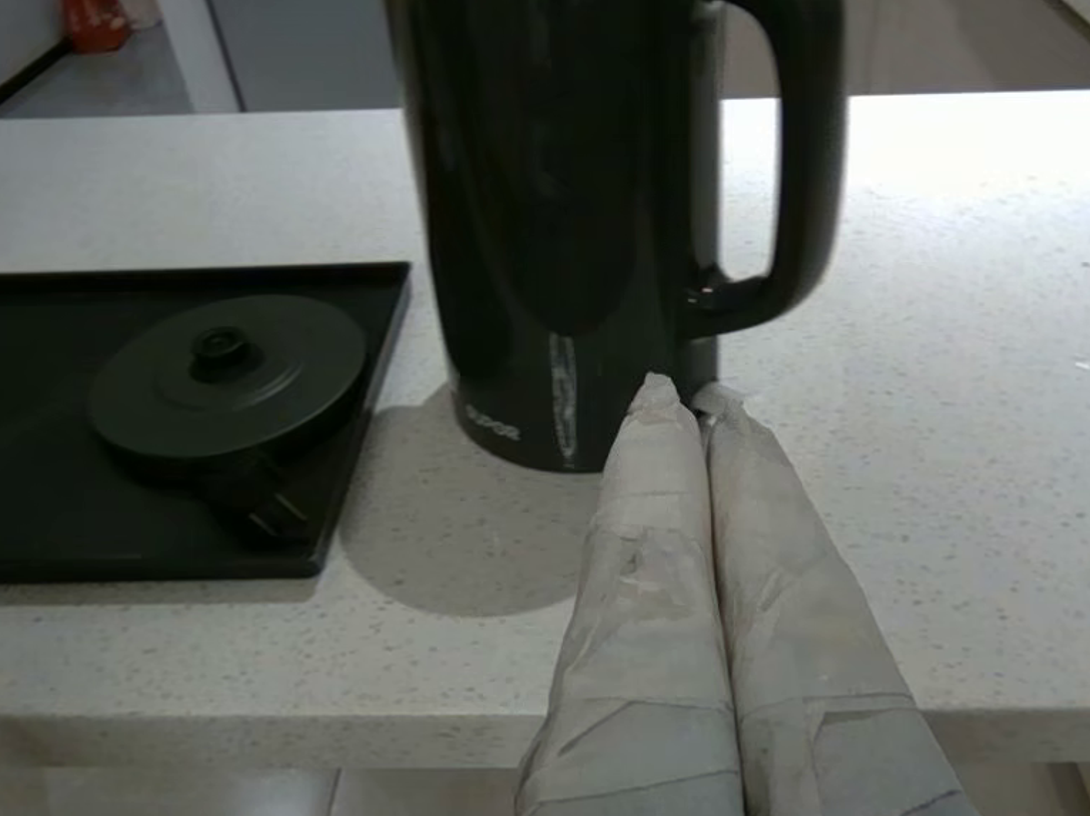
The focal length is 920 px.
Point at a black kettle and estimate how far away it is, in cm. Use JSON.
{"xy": [559, 79], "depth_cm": 31.0}
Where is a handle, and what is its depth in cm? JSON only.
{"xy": [812, 90], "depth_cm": 29.5}
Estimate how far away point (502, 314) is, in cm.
37.9
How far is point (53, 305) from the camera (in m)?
0.541
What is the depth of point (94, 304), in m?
0.543
